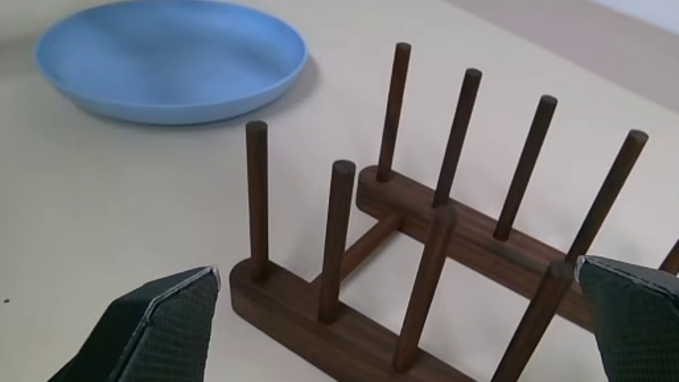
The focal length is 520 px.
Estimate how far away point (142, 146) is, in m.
0.318
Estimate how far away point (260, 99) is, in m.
0.342
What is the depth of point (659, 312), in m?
0.077
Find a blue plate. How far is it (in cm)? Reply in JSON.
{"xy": [156, 61], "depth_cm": 39.3}
